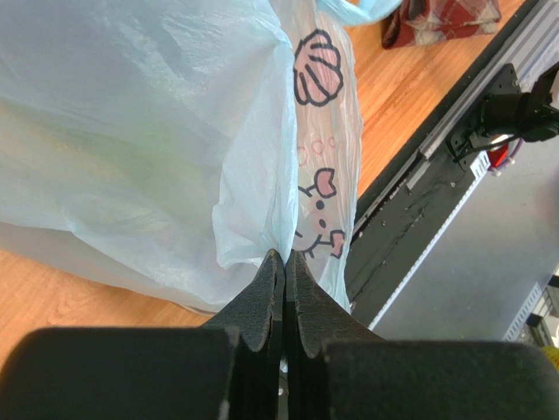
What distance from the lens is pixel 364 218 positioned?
0.512 meters

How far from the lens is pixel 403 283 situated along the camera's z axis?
0.564 meters

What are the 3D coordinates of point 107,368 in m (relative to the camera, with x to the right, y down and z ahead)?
(-0.014, 0.013, 0.032)

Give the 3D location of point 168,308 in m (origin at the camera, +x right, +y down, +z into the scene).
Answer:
(-0.113, 0.100, 0.386)

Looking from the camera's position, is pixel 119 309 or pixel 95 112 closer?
pixel 95 112

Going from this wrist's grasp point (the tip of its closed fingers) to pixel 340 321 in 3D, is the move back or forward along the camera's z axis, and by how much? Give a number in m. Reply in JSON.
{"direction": "back", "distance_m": 0.066}

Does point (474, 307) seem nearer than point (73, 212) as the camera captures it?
No

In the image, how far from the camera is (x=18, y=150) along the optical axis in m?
0.283

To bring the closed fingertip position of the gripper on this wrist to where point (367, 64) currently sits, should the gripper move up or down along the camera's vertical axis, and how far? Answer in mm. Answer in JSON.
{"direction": "up", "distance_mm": 203}

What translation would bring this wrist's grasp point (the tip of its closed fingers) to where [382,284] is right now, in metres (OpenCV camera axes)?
(0.146, 0.087, 0.390)

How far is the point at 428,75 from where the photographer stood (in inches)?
21.04

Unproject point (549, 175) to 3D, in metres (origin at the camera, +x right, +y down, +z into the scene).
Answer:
(0.552, -0.069, 0.753)

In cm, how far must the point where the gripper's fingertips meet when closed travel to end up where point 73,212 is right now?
22.2

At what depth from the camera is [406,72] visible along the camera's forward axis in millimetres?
510

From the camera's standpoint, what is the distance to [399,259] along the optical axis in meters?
0.551

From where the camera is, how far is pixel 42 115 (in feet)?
0.932

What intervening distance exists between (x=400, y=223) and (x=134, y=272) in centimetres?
37.2

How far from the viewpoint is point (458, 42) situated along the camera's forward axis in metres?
0.557

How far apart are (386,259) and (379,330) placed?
10.8 cm

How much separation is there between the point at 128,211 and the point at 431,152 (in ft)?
1.435

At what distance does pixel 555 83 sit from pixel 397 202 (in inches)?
9.63

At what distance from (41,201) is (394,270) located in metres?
0.446

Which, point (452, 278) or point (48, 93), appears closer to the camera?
point (48, 93)

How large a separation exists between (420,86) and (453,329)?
0.416m

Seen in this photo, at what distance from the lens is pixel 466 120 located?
22.78 inches

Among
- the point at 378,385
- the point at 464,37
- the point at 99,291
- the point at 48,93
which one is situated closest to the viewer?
the point at 378,385

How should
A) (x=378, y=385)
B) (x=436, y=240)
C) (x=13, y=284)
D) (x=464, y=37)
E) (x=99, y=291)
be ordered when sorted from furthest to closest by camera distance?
(x=436, y=240), (x=464, y=37), (x=99, y=291), (x=13, y=284), (x=378, y=385)
